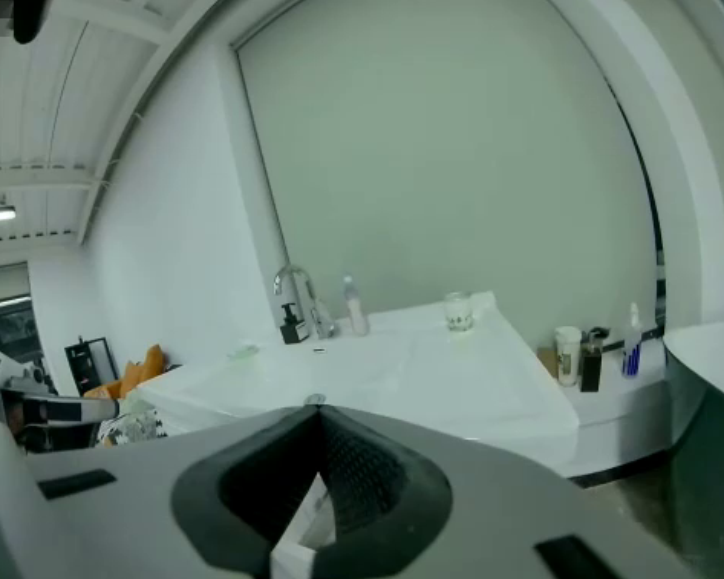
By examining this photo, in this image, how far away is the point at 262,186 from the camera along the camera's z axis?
98.2 centimetres

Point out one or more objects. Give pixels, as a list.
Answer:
- basin (345, 366)

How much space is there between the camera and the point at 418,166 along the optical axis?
80.1cm

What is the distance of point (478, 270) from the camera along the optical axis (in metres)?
0.812

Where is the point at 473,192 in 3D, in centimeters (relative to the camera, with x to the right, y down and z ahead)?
(40.0, -33.9, 76.5)

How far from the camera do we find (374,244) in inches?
35.76

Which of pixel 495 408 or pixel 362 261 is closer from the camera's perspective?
pixel 495 408

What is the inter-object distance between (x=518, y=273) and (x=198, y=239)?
1422mm

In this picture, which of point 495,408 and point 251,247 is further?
point 251,247

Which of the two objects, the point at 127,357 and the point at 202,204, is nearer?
the point at 202,204

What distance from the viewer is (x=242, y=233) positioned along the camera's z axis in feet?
2.900

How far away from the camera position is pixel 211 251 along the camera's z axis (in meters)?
0.967

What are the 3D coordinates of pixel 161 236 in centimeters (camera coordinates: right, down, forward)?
(-126.9, -35.3, 113.5)

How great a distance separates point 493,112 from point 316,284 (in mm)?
979

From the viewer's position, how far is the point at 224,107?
82.1 cm

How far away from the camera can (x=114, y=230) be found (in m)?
1.494

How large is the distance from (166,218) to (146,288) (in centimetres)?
67.4

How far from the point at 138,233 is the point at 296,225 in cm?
144.0
